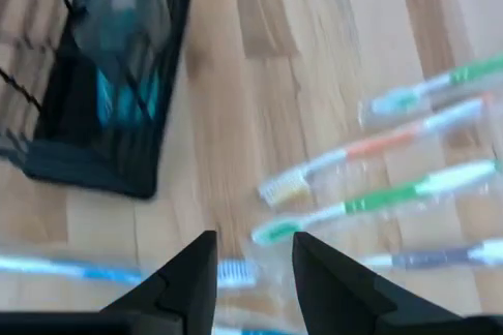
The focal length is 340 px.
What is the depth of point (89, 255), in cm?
21.3
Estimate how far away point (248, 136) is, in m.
0.233
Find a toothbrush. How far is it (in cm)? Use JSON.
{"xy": [464, 175], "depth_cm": 23.2}
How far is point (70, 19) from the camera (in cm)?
22.2
